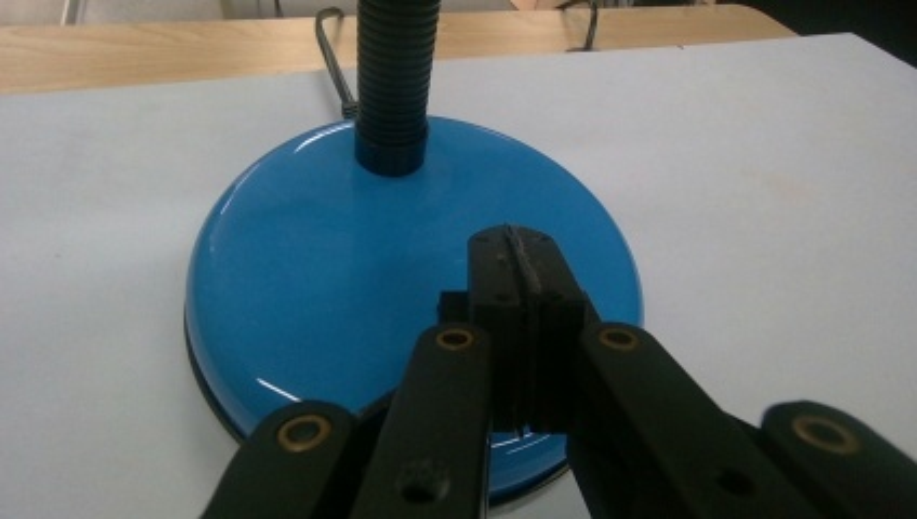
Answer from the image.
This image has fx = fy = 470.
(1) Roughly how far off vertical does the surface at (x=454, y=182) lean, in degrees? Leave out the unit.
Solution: 89
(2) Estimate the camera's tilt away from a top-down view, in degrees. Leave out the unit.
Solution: 40
